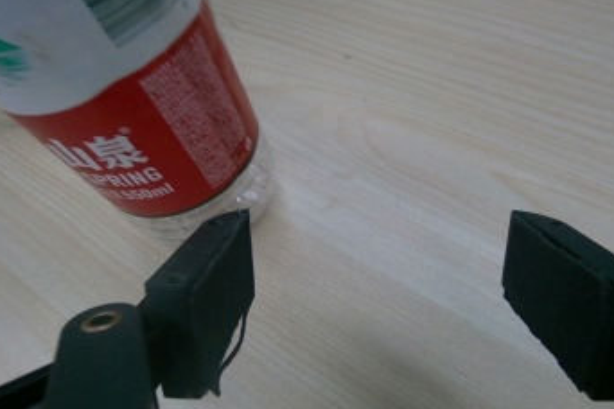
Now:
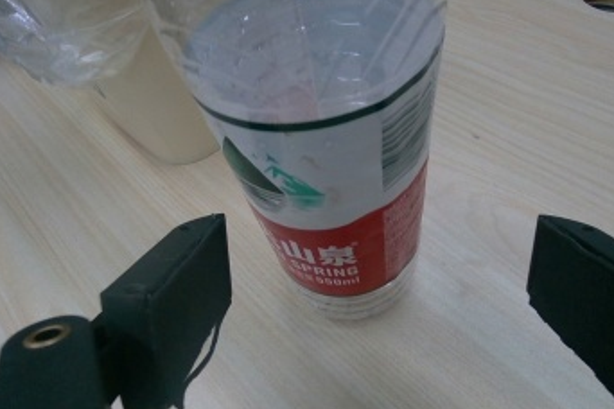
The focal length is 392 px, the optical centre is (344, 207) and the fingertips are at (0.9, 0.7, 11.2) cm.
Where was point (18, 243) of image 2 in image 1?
out of view
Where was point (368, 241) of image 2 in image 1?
[145, 127]
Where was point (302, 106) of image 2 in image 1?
out of view
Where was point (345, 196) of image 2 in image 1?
[57, 51]
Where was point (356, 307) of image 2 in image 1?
[192, 229]
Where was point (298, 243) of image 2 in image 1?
[60, 140]
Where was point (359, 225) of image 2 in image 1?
[113, 101]
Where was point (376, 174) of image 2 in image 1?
[82, 15]
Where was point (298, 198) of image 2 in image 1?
out of view
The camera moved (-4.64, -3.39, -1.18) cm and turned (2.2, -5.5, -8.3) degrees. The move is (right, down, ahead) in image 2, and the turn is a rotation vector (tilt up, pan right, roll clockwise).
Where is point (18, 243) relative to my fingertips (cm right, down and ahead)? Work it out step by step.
In image 1: out of view, so can't triangulate
Depth by eye ≈ 21.9 cm
Right of the camera ≈ -18.4 cm
Down from the camera ≈ 2.0 cm
Offset = (right, down, depth) - fingertips = (-18.4, 2.0, 21.9) - (0.9, 0.7, 11.2) = (-19.3, 1.3, 10.7) cm
Between the fingers? no
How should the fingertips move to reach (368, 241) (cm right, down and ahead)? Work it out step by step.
In image 1: (145, 127)
Lens distortion: small
Without the rotation = (145, 127) rotated by (-2.2, 5.5, 8.3) degrees = (203, 122)
Disparity in x = 203 - 368 = -165 px
Pixels from centre = 203 - 344 = -141 px
Depth = (focal length · move right - pixels from centre · move ahead) / disparity = (392 · (-4.64) - (-141) · (-1.18)) / (-165) = (-1818.88 - 166.38) / (-165) = -1985.26 / (-165) = 12.0 cm
Right of the camera = (x - centre x) · depth / focal length = (368 - 344) · 12.0 / 392 = 0.7 cm
Down from the camera = (y - centre y) · depth / focal length = (241 - 207) · 12.0 / 392 = 1.0 cm
Offset = (right, down, depth) - fingertips = (0.7, 1.0, 12.0) - (0.9, 0.7, 11.2) = (-0.2, 0.3, 0.8) cm
Between the fingers? maybe
